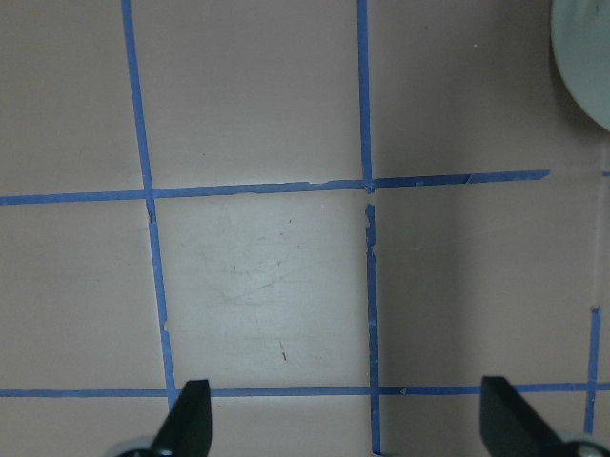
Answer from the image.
Depth estimate for the point at (500, 150), please. Tell me briefly.
=> Roughly 449 mm from the viewpoint.
how far is the point at (401, 196) from the point at (203, 293) in real life
Tell me briefly.
=> Best guess: 245 mm.
What depth would a depth sensor at the camera report for the point at (379, 182)? Tell me briefly.
=> I'd say 463 mm.
